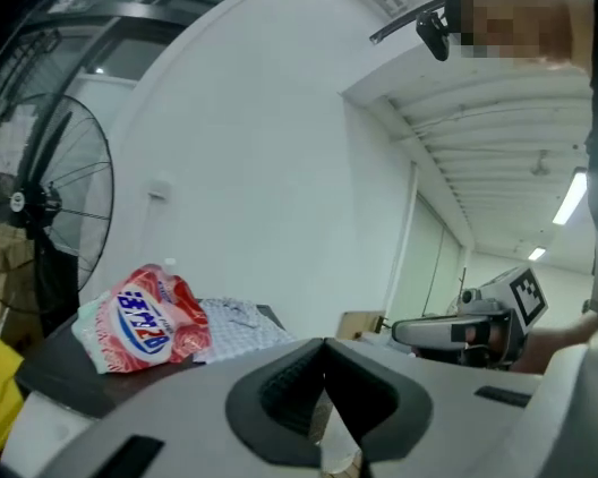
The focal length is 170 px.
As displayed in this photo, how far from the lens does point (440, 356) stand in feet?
0.397

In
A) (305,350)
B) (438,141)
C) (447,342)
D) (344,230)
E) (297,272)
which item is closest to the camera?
(305,350)

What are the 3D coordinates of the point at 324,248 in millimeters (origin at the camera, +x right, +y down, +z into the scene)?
(171, 64, 1141)

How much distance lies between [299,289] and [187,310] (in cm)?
83.5

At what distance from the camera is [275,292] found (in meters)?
1.003

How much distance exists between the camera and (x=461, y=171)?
5.083 feet

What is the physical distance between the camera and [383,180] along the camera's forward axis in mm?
1376

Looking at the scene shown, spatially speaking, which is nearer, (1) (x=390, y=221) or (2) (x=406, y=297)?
(1) (x=390, y=221)

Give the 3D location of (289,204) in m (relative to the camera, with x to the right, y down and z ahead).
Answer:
(-0.058, -0.204, 1.011)

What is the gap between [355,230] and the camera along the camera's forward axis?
1.256 meters

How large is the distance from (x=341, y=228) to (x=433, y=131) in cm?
145.5

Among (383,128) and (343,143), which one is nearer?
(343,143)

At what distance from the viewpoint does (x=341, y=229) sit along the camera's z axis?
3.926 ft

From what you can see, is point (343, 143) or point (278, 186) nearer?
point (278, 186)

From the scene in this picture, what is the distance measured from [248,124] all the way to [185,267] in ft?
2.714

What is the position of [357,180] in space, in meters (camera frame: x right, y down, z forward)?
(0.435, -0.453, 1.234)

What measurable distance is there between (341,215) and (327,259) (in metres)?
0.329

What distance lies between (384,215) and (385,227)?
104 millimetres

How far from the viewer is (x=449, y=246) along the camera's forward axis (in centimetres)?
257.3

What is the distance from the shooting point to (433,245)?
223.8cm

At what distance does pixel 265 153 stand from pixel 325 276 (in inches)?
34.23

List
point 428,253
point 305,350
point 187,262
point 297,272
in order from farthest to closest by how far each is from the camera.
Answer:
1. point 428,253
2. point 297,272
3. point 187,262
4. point 305,350

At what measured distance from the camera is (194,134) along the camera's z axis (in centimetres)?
75.4
